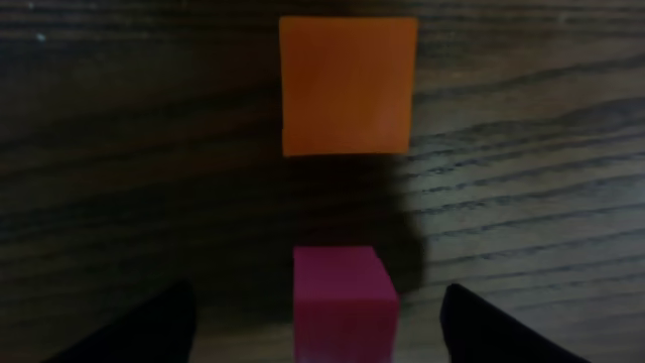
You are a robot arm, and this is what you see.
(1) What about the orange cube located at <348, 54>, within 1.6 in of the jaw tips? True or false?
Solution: False.
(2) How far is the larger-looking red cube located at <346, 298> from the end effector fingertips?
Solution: 0.8 in.
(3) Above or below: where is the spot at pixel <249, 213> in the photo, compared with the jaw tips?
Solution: Above.
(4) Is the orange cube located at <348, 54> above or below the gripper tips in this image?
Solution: Above.
